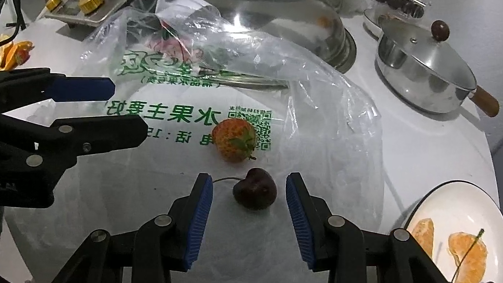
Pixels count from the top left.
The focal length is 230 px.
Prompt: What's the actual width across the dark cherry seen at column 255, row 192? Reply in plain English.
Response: About 2.6cm.

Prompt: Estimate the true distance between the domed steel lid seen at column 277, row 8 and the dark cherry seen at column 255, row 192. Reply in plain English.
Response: Straight line: 22.7cm.

